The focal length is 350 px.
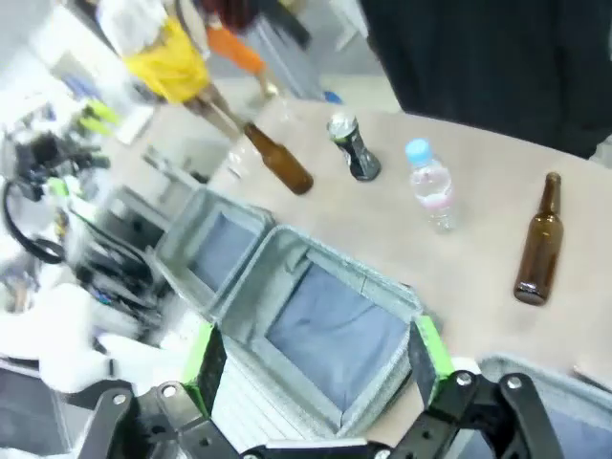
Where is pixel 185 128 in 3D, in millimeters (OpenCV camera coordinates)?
(-838, -743, 2236)

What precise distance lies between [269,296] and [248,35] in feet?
5.573

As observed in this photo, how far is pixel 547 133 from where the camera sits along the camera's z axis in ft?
1.728

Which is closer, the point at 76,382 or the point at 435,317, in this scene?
the point at 435,317

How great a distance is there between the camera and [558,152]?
0.455 metres

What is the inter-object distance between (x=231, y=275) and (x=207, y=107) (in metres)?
1.969

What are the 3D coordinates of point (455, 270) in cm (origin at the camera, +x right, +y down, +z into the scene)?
(22.0, 5.1, 48.0)

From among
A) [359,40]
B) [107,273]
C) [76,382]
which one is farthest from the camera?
[359,40]

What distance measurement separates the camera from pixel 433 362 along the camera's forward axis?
11.5 centimetres

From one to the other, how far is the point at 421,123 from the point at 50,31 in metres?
5.228

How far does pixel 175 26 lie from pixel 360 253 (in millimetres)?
2209

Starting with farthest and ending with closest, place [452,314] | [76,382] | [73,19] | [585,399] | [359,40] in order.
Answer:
[73,19]
[359,40]
[76,382]
[452,314]
[585,399]

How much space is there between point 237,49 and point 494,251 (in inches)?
90.80

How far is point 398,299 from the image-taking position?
46.4 cm

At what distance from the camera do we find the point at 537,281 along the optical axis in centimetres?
36.2

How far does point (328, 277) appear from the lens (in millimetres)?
583

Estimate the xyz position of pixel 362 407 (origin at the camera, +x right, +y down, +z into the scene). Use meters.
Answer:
(0.066, 0.202, 0.371)

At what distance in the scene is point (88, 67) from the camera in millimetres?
3946

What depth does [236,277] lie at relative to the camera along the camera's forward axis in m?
0.625

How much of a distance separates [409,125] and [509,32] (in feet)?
0.917

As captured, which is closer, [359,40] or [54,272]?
[54,272]

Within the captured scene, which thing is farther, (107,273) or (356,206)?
(107,273)

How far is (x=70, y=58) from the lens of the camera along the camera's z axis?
3646 millimetres
